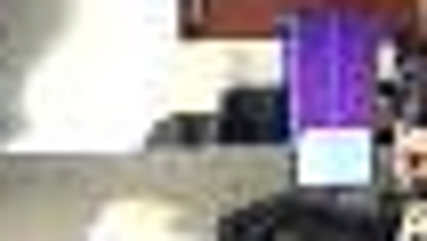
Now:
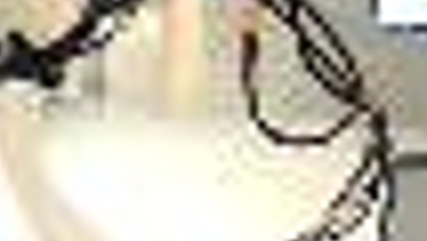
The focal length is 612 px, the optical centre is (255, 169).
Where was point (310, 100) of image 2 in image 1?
out of view
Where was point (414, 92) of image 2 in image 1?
out of view
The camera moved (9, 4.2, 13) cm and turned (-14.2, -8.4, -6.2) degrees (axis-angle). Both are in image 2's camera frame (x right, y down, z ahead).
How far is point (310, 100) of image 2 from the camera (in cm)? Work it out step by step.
Match in image 1: out of view, so can't triangulate
Depth by eye ≈ 293.8 cm
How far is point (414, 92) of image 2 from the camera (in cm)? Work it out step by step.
Match in image 1: out of view, so can't triangulate
Depth by eye ≈ 278.8 cm
